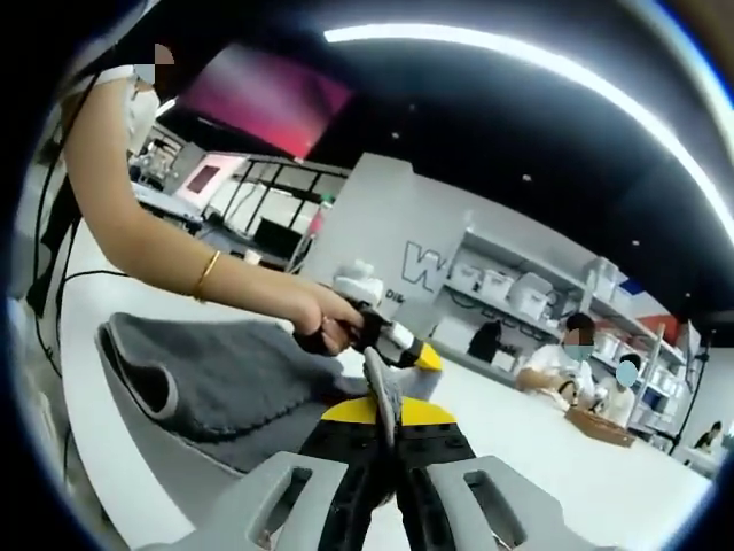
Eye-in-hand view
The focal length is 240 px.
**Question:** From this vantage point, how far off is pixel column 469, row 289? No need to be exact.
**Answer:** 2.2 m

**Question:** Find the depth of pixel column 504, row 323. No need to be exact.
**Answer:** 2.5 m

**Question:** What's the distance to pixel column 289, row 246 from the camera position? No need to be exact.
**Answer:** 3.4 m

